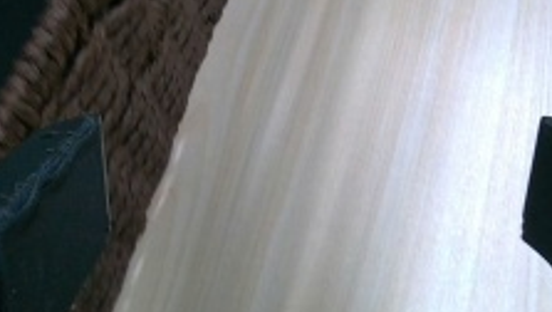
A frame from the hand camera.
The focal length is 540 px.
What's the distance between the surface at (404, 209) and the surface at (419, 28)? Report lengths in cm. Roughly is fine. approx. 9 cm
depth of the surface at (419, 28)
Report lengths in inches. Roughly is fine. approx. 10 in
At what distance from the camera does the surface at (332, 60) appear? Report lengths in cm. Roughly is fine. approx. 25 cm
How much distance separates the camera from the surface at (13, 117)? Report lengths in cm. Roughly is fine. approx. 12 cm
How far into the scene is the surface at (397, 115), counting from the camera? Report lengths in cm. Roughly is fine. approx. 24 cm
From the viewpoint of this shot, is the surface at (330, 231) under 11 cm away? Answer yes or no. no
